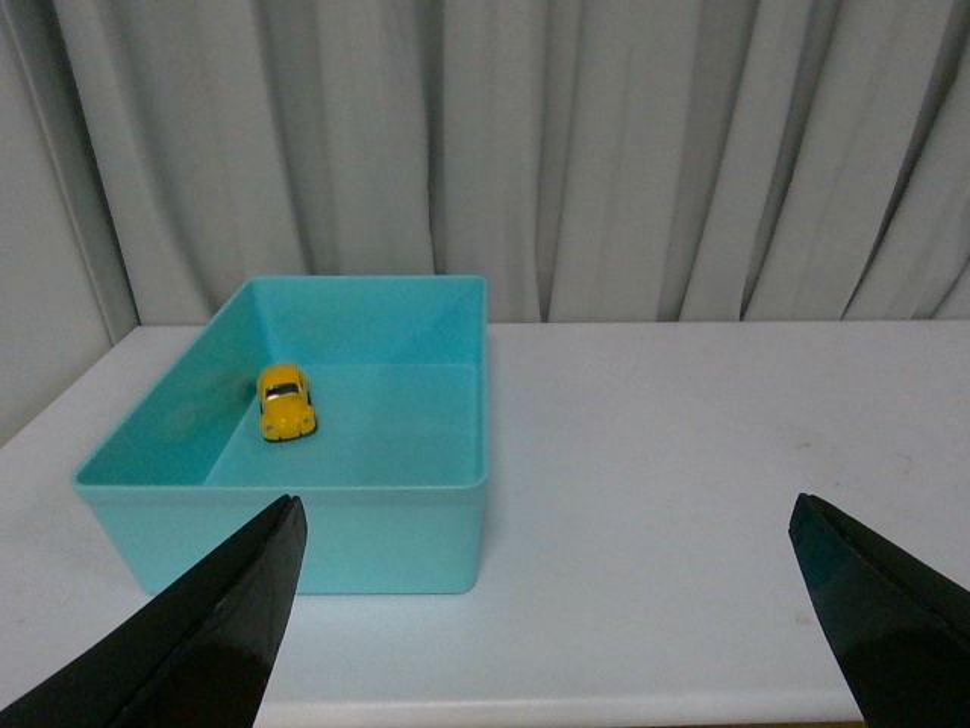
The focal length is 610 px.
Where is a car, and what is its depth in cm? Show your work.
Pixel: (285, 404)
Endpoints: (282, 365), (290, 440)
Span in pixels = √((290 − 282)² + (440 − 365)²) = 75 px
Real span ≈ 6.8 cm
Distance from the camera = focal length × real span ÷ span in pixels = 610 × 6.8 ÷ 75 = 55.3 cm
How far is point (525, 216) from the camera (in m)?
0.642
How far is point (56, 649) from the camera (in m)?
0.352
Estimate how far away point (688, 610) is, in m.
0.388
